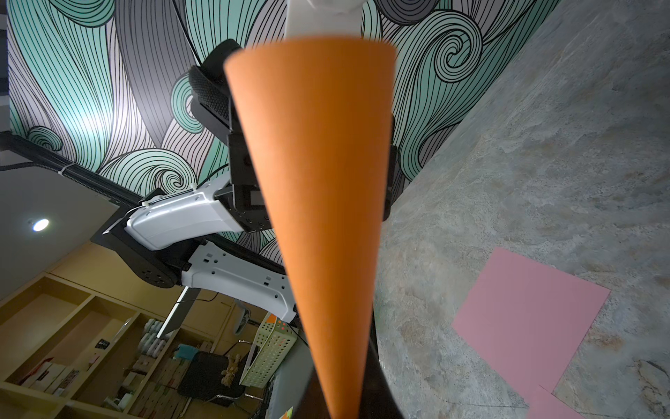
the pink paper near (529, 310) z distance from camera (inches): 10
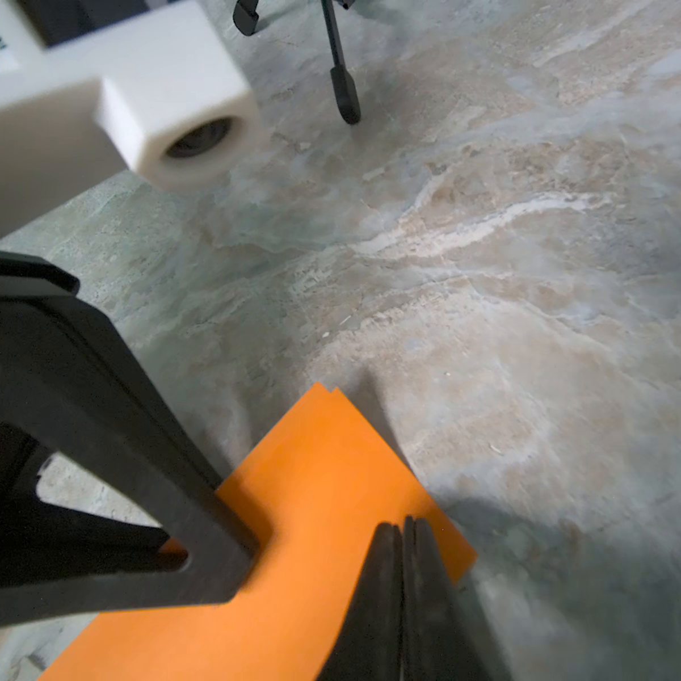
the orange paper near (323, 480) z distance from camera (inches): 4
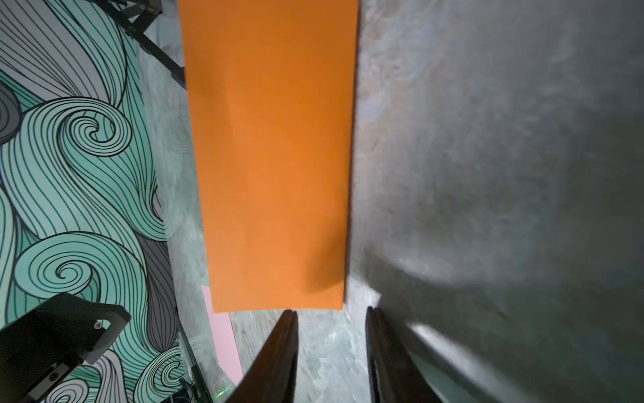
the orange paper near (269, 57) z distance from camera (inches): 3
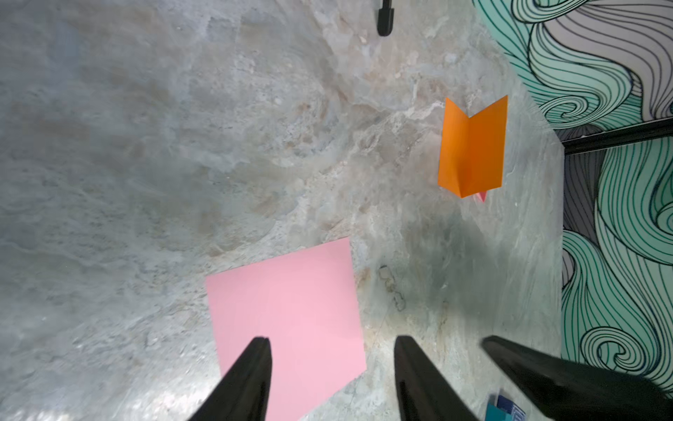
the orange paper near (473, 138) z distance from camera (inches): 13
